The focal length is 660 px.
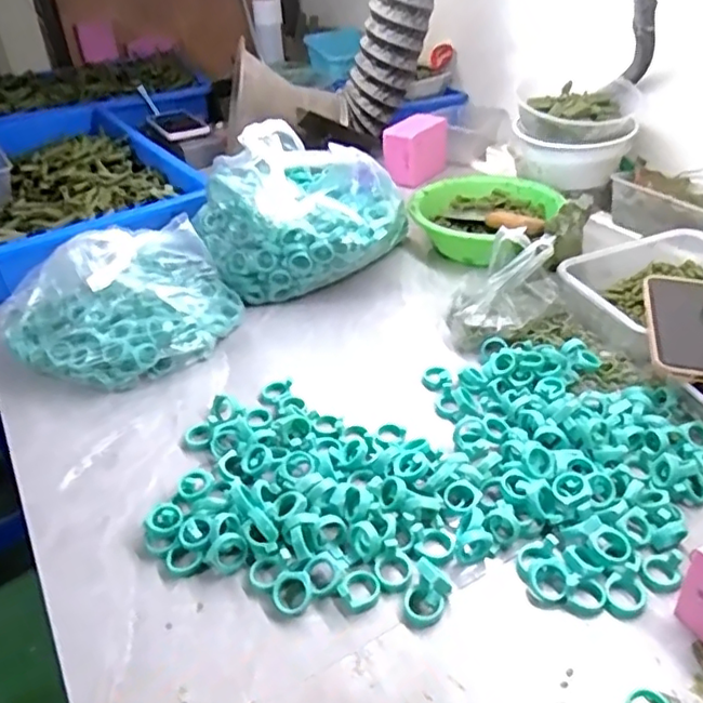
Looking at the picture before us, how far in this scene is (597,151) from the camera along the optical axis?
0.89 meters

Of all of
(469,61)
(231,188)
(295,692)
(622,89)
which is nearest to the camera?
(295,692)

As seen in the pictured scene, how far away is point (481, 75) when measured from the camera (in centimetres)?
129.8

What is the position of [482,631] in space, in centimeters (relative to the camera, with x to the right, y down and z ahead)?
(9.0, 19.2, 44.9)

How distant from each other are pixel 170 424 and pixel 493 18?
1.00m

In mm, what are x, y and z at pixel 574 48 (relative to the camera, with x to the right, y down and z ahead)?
(413, -561, 1213)

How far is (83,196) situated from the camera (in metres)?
1.00

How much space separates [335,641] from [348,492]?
0.380 feet

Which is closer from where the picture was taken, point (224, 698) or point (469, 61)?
point (224, 698)

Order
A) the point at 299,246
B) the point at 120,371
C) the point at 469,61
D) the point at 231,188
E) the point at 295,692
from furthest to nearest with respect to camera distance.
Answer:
the point at 469,61, the point at 231,188, the point at 299,246, the point at 120,371, the point at 295,692

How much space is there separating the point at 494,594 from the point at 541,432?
0.507 ft

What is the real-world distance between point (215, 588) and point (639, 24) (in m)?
0.79

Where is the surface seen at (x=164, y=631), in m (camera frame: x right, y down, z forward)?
(-0.130, 0.195, 0.457)

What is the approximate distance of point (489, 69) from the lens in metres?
1.29

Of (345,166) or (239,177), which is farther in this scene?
(239,177)

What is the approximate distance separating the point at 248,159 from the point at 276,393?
0.953 ft

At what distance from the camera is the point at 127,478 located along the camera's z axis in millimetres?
578

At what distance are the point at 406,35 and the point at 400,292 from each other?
1.645ft

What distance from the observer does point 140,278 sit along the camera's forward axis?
70.7 centimetres

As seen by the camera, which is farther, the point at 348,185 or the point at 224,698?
the point at 348,185

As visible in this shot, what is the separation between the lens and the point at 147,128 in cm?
127.7

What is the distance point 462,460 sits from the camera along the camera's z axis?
55.3 centimetres

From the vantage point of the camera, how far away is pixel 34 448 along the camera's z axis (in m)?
0.62
